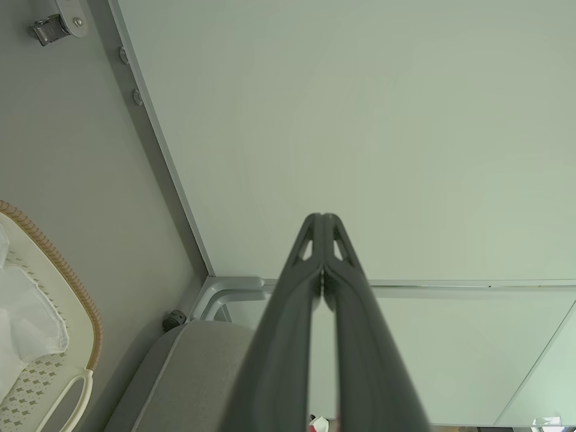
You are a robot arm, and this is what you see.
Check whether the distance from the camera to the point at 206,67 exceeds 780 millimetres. no
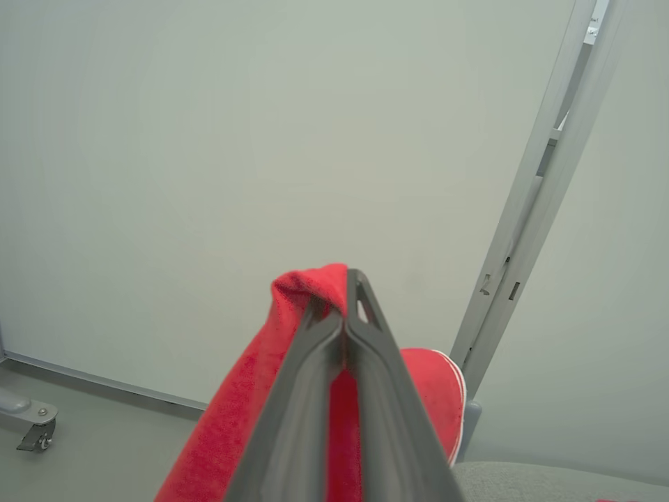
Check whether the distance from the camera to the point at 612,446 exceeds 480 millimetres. yes
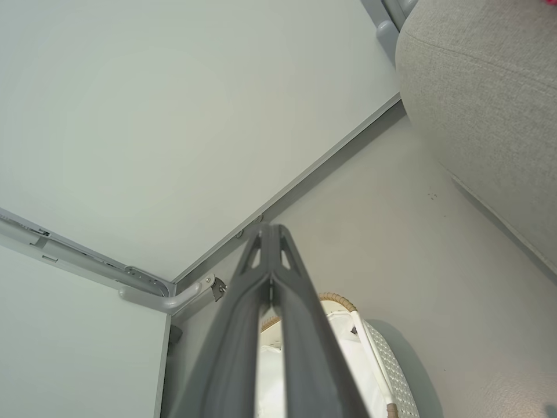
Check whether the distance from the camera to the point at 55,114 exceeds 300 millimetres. yes
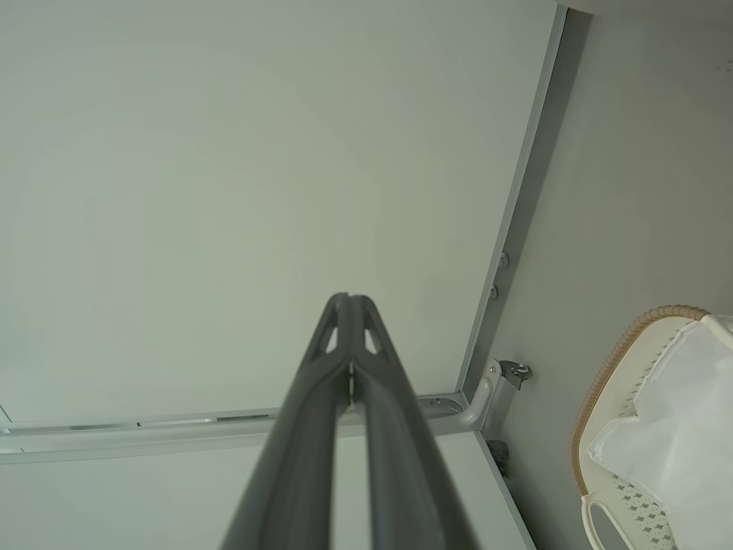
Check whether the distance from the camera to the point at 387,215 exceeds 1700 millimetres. no
